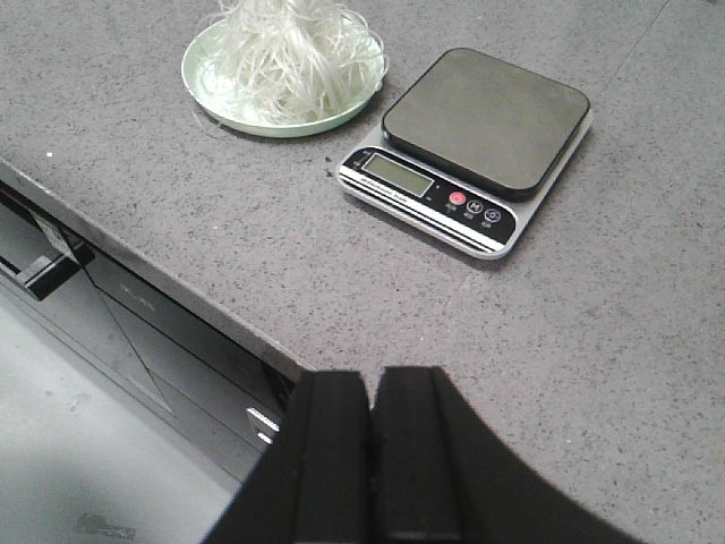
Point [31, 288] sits 67 cm from the camera.
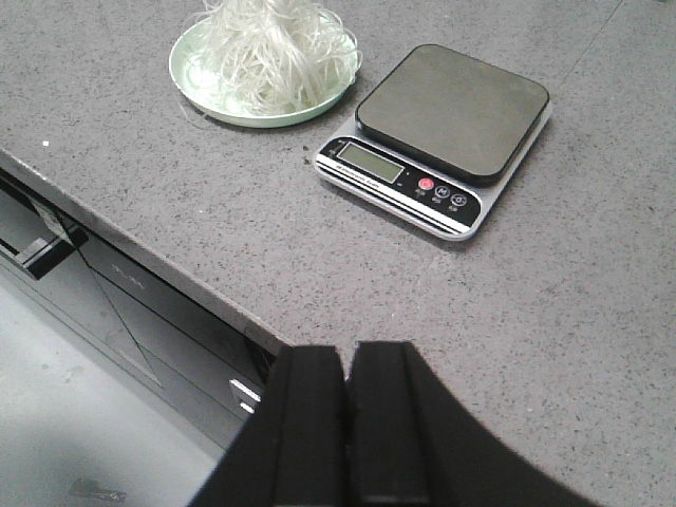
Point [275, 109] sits 47 cm from the camera.
